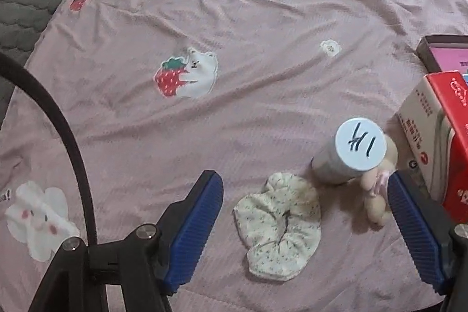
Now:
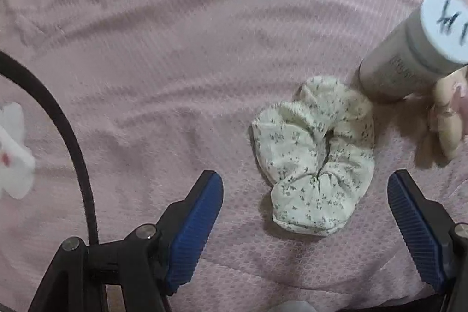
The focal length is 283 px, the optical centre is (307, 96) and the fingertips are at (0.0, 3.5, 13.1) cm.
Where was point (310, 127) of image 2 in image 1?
[271, 211]
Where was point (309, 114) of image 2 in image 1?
[270, 203]
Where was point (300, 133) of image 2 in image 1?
[265, 215]
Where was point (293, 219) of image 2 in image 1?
[261, 270]
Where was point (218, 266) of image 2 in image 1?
[216, 300]
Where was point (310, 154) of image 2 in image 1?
[272, 229]
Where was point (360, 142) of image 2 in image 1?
[309, 218]
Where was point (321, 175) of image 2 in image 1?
[281, 241]
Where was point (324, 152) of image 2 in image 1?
[284, 226]
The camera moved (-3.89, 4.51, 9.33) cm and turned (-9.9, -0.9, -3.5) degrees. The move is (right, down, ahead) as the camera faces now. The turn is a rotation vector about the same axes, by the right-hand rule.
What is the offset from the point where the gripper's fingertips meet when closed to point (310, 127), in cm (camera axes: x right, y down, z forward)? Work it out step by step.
Match in image 1: (271, 211)
Lens distortion: too large to triangulate
Estimated depth ≈ 18.9 cm
Right of the camera = (x - centre x) × depth / focal length = (310 - 307) × 18.9 / 283 = 0.2 cm
Down from the camera = (y - centre y) × depth / focal length = (127 - 96) × 18.9 / 283 = 2.1 cm
Offset = (right, down, depth) - fingertips = (0.2, 2.1, 18.9) - (0.0, 3.5, 13.1) = (0.2, -1.4, 5.8) cm
Would the fingertips close on that exact spot? no
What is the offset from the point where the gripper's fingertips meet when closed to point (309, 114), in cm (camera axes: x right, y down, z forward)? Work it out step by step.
Match in image 1: (270, 203)
Lens distortion: too large to triangulate
Estimated depth ≈ 19.2 cm
Right of the camera = (x - centre x) × depth / focal length = (309 - 307) × 19.2 / 283 = 0.1 cm
Down from the camera = (y - centre y) × depth / focal length = (114 - 96) × 19.2 / 283 = 1.2 cm
Offset = (right, down, depth) - fingertips = (0.1, 1.2, 19.2) - (0.0, 3.5, 13.1) = (0.1, -2.3, 6.1) cm
Would the fingertips close on that exact spot? no
